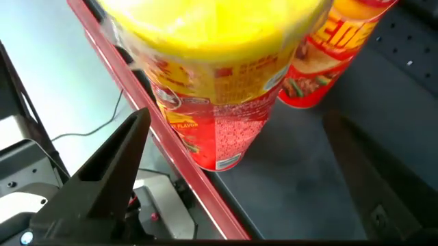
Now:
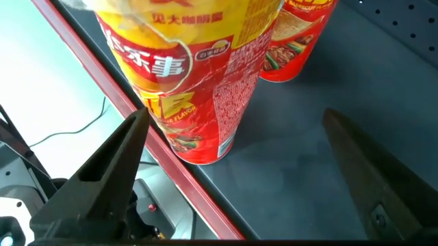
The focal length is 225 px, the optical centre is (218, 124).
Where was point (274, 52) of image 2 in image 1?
[301, 83]
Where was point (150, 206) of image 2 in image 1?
[153, 214]
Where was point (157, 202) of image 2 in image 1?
[159, 211]
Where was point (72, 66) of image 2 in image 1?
[89, 71]
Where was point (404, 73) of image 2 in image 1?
[418, 109]
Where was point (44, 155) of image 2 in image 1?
hidden
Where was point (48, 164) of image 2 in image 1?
hidden
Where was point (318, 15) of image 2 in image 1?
[347, 56]
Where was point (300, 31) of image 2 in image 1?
[329, 67]
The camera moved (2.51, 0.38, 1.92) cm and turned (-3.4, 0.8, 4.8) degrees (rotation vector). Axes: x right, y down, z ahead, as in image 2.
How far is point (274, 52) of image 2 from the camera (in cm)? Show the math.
Same point in image 1: (301, 83)
Lens distortion: small
Without the rotation = (301, 83) rotated by (3.4, -0.8, -4.8) degrees = (294, 63)
Shift in x = 294 - 274 = 20 px
Pixels from centre = 294 - 218 = 76 px
Depth = (focal length * move right - pixels from centre * move ahead) / shift = (225 * 2.51 - 76 * 1.92) / 20 = (564.75 - 145.92) / 20 = 418.83 / 20 = 20.9 cm
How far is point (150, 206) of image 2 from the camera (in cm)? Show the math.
Same point in image 1: (153, 214)
Lens distortion: small
Without the rotation = (153, 214) rotated by (3.4, -0.8, -4.8) degrees = (158, 204)
Shift in x = 158 - 150 = 8 px, too small to triangulate
Depth by eye ~ 91.1 cm
